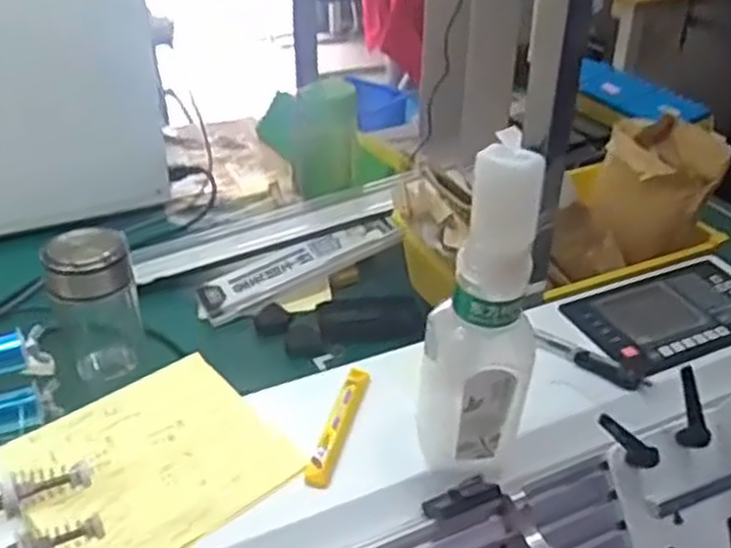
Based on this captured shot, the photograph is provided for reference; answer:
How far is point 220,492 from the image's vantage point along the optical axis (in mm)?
470

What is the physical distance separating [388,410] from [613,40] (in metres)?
2.031

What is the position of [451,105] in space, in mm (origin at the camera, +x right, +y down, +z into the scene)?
(109, -213, 984)

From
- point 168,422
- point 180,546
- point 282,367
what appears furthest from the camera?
point 282,367

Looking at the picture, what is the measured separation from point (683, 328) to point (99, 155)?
69.7 centimetres

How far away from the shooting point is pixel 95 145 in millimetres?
950

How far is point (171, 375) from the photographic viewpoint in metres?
0.538

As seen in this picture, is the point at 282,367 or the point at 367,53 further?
the point at 367,53

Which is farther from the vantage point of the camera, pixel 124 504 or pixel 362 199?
pixel 362 199

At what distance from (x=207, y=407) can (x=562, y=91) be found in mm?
328

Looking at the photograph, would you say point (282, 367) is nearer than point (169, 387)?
No

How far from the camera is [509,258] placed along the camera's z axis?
1.374 ft

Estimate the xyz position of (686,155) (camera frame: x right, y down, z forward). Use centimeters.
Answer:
(32.4, -12.0, 78.2)

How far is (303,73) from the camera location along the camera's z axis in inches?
40.92

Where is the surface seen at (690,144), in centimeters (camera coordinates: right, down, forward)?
(32.9, -13.1, 78.3)

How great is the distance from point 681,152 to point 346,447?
49.8 centimetres

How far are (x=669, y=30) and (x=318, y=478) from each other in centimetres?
204.9

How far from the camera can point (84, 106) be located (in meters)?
0.926

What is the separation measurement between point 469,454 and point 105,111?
665 millimetres

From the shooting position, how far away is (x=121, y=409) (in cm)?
51.6

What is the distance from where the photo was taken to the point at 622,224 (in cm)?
86.7

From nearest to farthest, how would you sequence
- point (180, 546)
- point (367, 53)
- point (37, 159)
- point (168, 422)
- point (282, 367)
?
point (180, 546) < point (168, 422) < point (282, 367) < point (37, 159) < point (367, 53)

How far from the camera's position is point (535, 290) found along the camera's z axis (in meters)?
0.642
